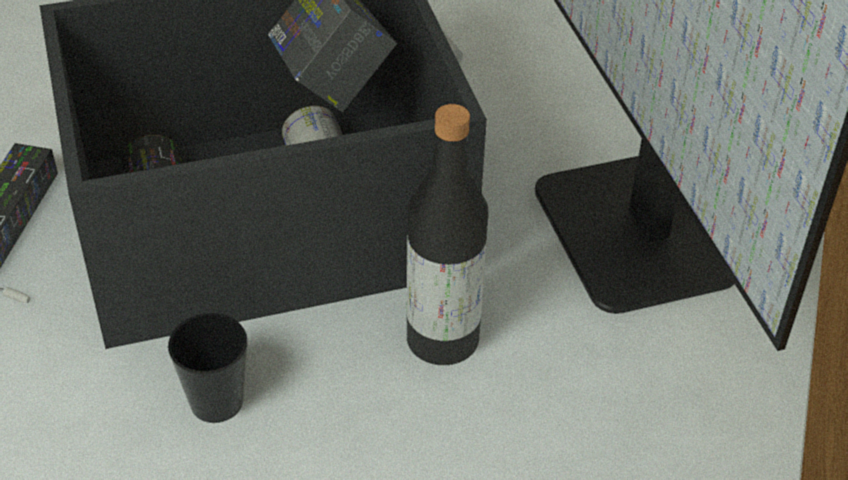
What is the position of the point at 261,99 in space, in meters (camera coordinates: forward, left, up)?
(1.566, 0.191, 0.165)

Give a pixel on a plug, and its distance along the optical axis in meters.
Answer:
(15, 295), 1.403 meters

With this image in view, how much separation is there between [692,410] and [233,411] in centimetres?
45.4

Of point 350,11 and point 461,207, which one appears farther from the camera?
point 350,11

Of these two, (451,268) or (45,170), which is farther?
(45,170)

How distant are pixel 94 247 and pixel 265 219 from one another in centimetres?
16.5

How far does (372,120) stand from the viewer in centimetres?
162.1

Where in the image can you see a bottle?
[446, 250]

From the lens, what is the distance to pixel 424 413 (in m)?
1.32

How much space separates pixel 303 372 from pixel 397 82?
0.41m

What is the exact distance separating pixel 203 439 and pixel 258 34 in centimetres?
47.4

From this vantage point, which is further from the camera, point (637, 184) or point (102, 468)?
point (637, 184)

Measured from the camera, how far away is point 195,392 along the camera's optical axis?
126.1 centimetres

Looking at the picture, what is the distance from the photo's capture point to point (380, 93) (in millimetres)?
1612

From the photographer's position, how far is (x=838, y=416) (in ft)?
7.10

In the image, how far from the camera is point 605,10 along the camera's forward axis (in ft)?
4.70

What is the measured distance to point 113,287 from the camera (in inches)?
51.47

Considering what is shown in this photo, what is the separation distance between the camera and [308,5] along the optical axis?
143.0 centimetres

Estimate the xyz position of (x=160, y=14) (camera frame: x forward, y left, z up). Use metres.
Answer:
(1.444, 0.286, 0.245)
